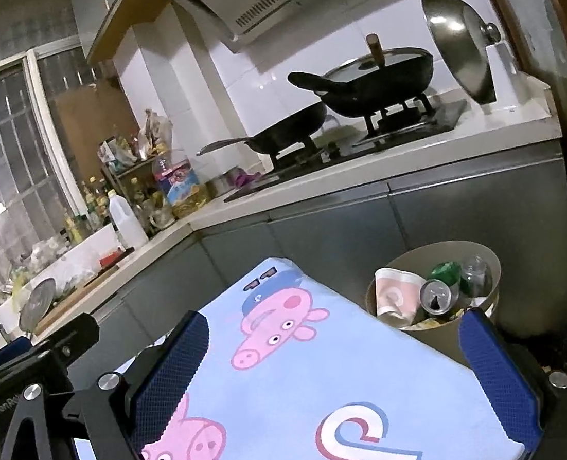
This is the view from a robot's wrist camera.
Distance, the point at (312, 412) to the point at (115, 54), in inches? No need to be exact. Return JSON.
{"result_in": 74}
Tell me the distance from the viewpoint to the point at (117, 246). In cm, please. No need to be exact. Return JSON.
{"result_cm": 131}
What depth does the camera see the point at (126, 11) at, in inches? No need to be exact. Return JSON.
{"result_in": 42}
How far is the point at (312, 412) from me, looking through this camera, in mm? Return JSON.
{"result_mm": 295}
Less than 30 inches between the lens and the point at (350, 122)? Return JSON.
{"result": false}
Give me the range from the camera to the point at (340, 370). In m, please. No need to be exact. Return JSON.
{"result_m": 0.33}
